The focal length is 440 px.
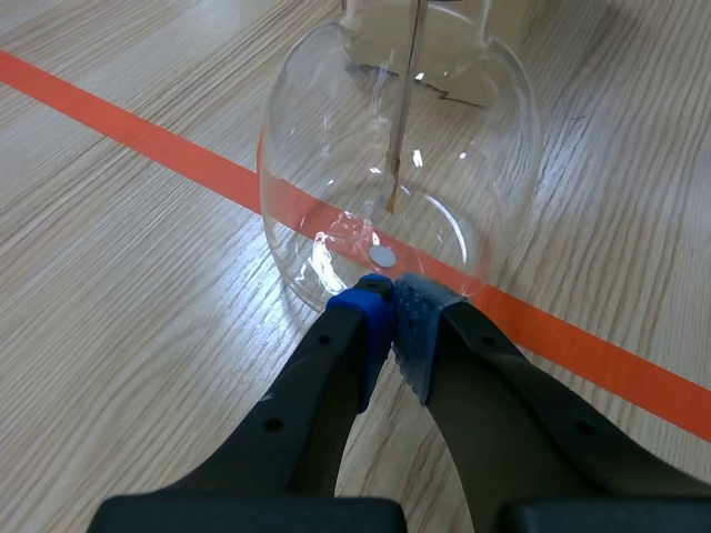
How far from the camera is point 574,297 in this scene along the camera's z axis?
183 millimetres

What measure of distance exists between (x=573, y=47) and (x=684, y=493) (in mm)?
294

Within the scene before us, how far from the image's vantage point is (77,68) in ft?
0.839

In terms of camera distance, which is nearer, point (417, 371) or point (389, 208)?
point (417, 371)

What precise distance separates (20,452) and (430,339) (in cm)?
14.4

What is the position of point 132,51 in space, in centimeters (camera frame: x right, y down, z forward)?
(-13.9, -13.8, 26.5)

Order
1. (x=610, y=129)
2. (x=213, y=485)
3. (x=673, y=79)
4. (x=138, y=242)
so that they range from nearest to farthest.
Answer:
(x=213, y=485) < (x=138, y=242) < (x=610, y=129) < (x=673, y=79)

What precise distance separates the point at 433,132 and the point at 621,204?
0.357ft

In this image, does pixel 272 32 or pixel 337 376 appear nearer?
pixel 337 376

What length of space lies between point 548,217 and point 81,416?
0.688ft

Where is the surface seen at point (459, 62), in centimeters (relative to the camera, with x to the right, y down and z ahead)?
(5.8, -12.4, 25.3)

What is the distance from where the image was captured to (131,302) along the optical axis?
17.7 centimetres

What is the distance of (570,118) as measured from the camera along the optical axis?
0.242m

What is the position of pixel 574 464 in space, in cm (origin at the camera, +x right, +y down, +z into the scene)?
(3.4, 3.0, 6.9)

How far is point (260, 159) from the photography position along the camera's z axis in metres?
0.226

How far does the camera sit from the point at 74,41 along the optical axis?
269 millimetres

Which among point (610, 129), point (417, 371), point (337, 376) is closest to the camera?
point (337, 376)

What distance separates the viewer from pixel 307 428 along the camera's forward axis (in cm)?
7.8

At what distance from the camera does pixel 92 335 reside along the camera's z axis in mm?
169

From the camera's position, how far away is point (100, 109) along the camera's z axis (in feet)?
0.779

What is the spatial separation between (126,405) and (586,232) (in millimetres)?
205

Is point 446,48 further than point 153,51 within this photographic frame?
No

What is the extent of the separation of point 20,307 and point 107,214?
52mm
